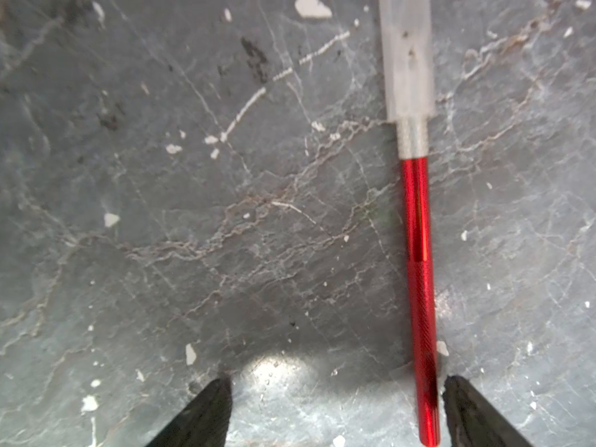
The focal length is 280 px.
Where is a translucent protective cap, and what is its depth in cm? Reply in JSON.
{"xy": [410, 46], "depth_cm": 7.3}
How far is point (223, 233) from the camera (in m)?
0.08
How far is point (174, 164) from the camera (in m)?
0.07
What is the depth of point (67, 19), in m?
0.07
